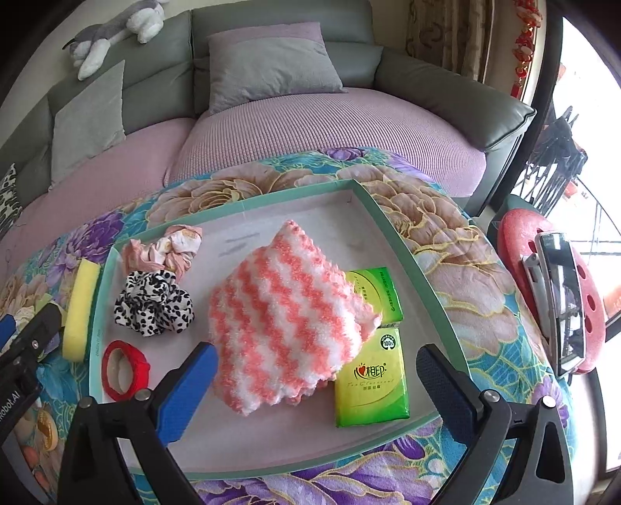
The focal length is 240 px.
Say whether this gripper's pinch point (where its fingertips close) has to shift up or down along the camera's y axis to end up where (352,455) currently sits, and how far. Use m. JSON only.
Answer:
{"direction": "down", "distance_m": 0.065}

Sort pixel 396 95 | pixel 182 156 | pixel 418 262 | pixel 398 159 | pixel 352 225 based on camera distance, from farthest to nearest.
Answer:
pixel 396 95 → pixel 182 156 → pixel 398 159 → pixel 352 225 → pixel 418 262

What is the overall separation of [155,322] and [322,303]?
0.448ft

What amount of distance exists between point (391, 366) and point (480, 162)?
652 millimetres

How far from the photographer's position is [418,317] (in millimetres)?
172

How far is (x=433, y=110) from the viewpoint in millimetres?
534

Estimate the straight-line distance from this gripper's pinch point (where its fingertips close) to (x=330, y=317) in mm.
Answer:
15

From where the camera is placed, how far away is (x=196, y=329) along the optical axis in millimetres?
176

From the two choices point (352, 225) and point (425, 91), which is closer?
point (352, 225)

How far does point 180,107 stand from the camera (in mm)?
601

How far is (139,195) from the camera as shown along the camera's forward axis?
339mm

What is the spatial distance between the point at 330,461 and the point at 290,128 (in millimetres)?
490

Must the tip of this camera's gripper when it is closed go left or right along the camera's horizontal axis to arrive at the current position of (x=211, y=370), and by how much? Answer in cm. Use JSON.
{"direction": "left", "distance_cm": 4.9}

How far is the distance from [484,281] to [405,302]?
89mm

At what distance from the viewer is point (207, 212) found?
0.216 meters

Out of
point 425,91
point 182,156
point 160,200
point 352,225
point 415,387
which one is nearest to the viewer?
point 415,387

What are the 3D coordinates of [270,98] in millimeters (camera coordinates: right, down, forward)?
(-124, -490, 527)

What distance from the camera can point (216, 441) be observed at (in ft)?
0.423

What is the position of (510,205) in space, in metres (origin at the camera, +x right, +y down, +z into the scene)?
(0.710, -0.248, 0.620)

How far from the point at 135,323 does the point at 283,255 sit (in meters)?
0.138

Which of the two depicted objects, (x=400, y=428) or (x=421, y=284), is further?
(x=421, y=284)

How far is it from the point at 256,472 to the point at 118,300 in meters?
0.167

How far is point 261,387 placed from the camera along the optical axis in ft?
0.358

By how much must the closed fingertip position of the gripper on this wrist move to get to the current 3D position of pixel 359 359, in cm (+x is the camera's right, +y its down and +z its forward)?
(2.7, 1.6, 1.1)

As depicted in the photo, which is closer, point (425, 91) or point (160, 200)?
point (160, 200)

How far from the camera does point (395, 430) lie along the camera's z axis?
12.6 cm

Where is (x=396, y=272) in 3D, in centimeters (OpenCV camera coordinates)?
(7.0, -0.1, 19.6)
